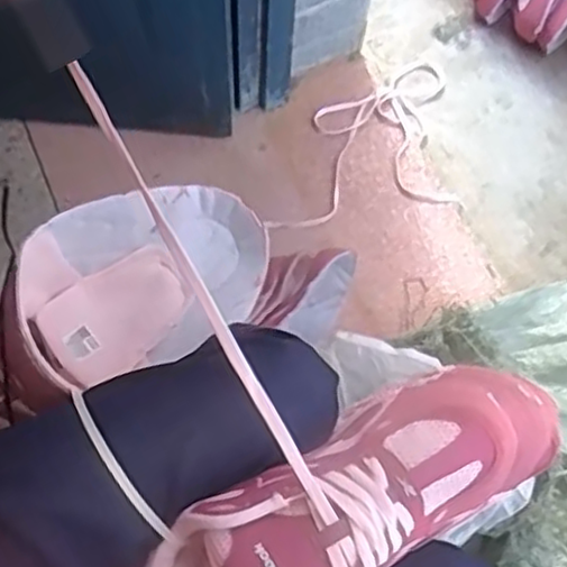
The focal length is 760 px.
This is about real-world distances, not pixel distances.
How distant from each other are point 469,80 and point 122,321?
805 millimetres

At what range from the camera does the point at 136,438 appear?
0.472 metres

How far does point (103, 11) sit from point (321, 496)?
571mm

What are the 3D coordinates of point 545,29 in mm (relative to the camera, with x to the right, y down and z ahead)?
(403, -390, 1227)

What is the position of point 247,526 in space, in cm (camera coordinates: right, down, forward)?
(-2.1, 14.1, 43.3)

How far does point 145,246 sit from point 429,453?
0.315 meters

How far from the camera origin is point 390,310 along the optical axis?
987 millimetres

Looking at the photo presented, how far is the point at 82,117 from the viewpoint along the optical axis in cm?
107.6

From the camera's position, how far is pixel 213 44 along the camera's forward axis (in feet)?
2.884

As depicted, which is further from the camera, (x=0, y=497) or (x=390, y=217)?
(x=390, y=217)

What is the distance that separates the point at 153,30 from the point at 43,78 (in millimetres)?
276

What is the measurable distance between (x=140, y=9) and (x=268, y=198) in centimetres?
33.6

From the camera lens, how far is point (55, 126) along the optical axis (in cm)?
107.0

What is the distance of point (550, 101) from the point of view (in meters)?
1.249

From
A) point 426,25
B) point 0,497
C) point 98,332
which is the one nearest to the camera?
point 0,497

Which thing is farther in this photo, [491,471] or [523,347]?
[523,347]

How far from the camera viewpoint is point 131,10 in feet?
2.617

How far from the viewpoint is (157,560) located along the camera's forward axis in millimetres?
457

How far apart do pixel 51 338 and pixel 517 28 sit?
0.967 meters

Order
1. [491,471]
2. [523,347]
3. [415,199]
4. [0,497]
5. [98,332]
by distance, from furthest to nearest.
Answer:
[415,199] > [523,347] > [98,332] > [491,471] > [0,497]

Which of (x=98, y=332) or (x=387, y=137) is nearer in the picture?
(x=98, y=332)

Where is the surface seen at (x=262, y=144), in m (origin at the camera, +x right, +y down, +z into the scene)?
(-0.031, -0.196, 1.094)

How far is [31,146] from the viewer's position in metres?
1.044
